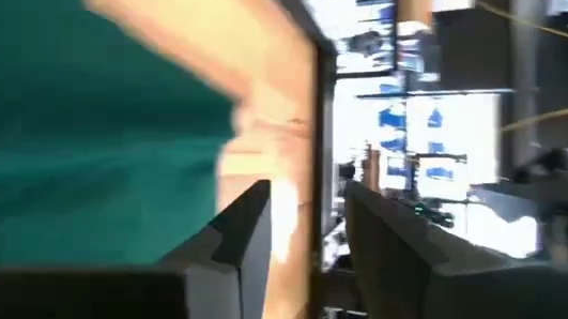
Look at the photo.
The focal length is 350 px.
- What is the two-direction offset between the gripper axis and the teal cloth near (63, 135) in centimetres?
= left: 10.3 / up: 0.6
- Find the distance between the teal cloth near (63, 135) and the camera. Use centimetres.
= 14.7
